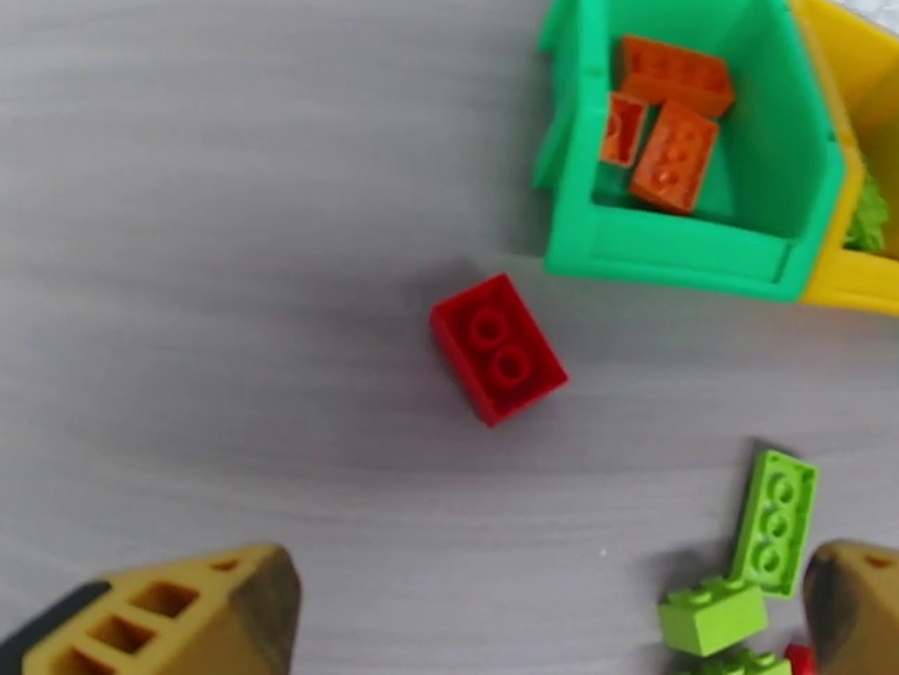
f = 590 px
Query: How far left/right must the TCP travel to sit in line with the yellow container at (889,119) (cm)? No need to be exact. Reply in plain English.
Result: Best guess: 23 cm right.
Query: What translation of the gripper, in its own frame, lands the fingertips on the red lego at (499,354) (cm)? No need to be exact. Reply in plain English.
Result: It's 2 cm left, 3 cm down and 12 cm forward in the gripper's frame.
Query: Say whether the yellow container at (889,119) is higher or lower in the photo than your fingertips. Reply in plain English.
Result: The yellow container at (889,119) is higher in the photo.
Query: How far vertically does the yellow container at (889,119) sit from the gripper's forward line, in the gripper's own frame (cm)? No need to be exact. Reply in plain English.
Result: Roughly 5 cm up.
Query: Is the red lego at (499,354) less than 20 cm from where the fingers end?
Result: yes
